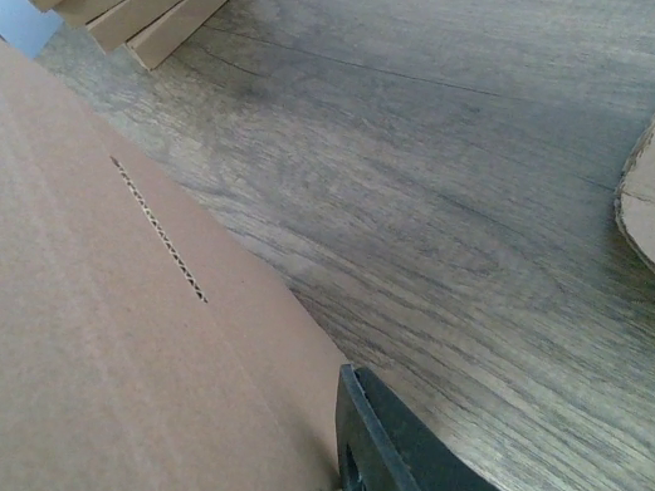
<question>Turning the photo upside down by flipping it top to bottom, on which side would the paper box at pixel (133, 14) appear, right or left?</question>
<answer>left</answer>
<question>Where should a robot be, left or right of the paper box at pixel (133, 14), to push it away from the side edge of the picture it's nearest?</question>
<answer>left</answer>
